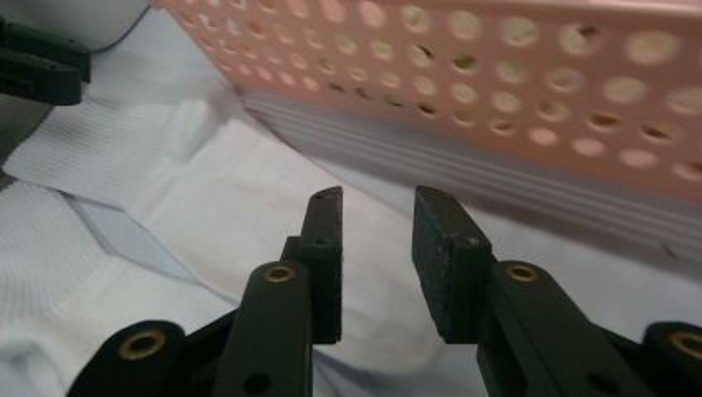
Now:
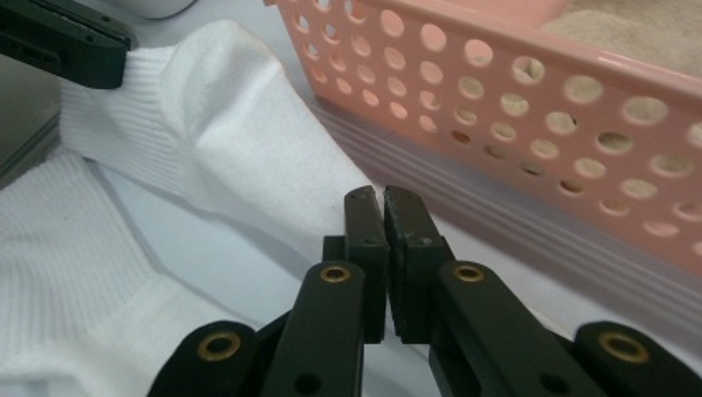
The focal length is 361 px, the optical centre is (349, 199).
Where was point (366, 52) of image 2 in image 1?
[238, 30]
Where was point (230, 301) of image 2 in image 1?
[168, 266]
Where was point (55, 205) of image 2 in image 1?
[25, 217]
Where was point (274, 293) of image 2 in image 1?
[202, 253]
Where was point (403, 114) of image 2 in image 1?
[292, 82]
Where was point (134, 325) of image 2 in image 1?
[91, 299]
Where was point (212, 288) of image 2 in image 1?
[153, 258]
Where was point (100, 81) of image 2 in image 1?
moved
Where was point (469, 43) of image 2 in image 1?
out of view
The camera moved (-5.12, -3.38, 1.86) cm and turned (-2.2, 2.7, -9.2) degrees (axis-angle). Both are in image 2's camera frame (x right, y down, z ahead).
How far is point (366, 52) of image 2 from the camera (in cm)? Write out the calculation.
Match in image 1: (238, 30)
Lens distortion: small
Corrected for the turn = (238, 30) rotated by (2.2, -2.7, 9.2) degrees = (248, -7)
Shift in x = 248 - 366 = -118 px
Pixels from centre = 248 - 349 = -101 px
Depth = (focal length · move right - pixels from centre · move ahead) / shift = (361 · (-5.12) - (-101) · 1.86) / (-118) = (-1848.32 - (-187.86)) / (-118) = -1660.46 / (-118) = 14.1 cm
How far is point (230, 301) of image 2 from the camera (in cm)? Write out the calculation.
Match in image 1: (168, 266)
Lens distortion: small
Corrected for the turn = (168, 266) rotated by (2.2, -2.7, 9.2) degrees = (140, 222)
Shift in x = 140 - 230 = -90 px
Pixels from centre = 140 - 349 = -209 px
Depth = (focal length · move right - pixels from centre · move ahead) / shift = (361 · (-5.12) - (-209) · 1.86) / (-90) = (-1848.32 - (-388.74)) / (-90) = -1459.58 / (-90) = 16.2 cm
